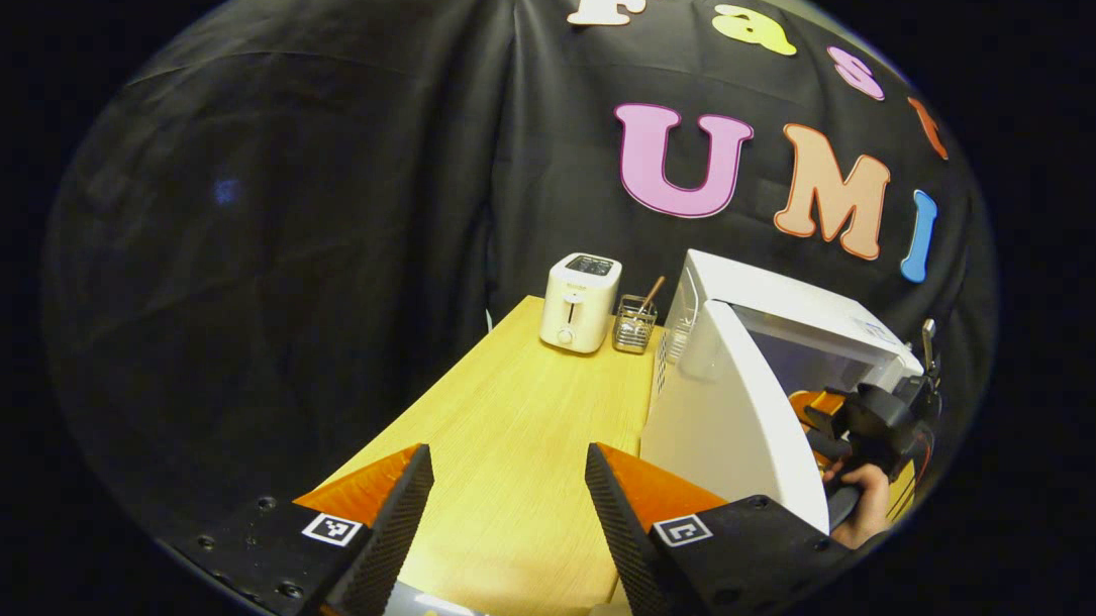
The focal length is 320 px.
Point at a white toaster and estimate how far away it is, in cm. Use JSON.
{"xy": [580, 287], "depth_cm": 53.7}
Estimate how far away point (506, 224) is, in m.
0.787
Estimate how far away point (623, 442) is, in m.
0.392
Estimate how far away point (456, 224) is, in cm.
71.8
